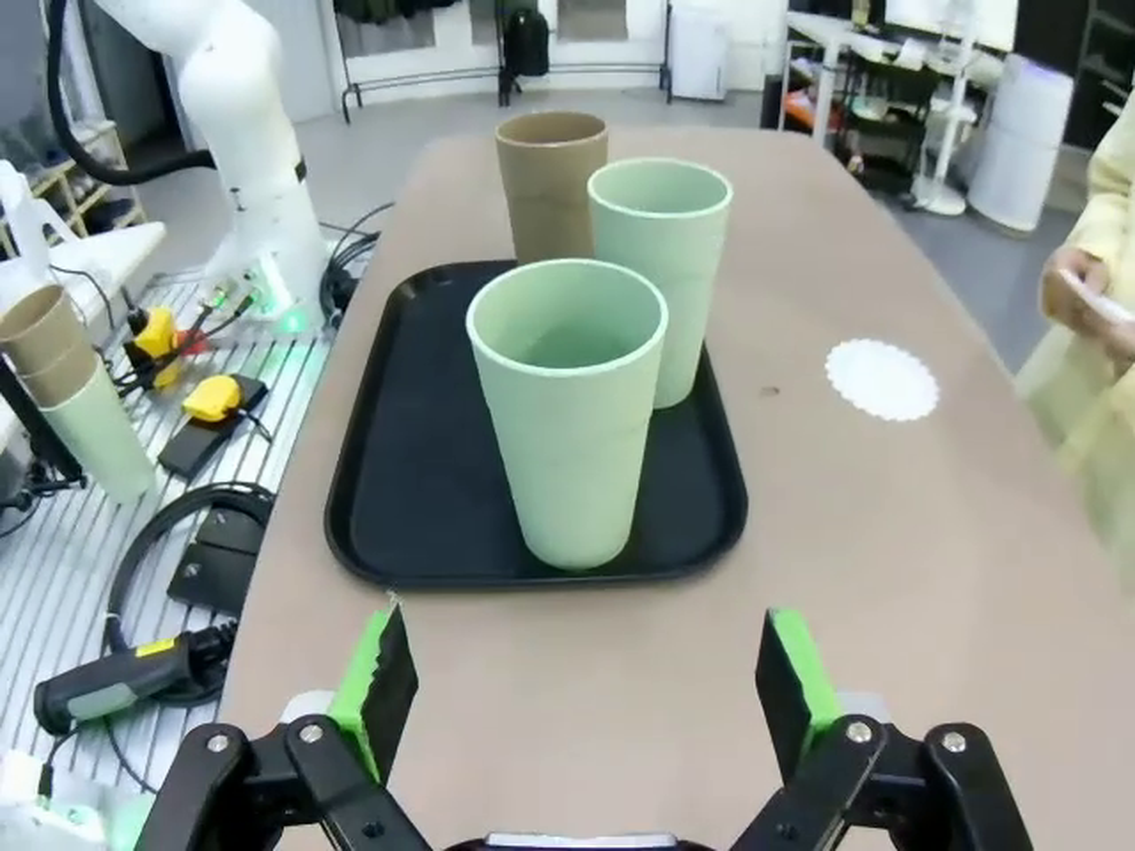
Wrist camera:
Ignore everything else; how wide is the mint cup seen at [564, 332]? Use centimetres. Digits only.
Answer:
7.5
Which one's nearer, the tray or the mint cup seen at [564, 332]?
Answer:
mint cup
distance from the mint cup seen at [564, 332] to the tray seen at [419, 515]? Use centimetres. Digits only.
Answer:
15.6
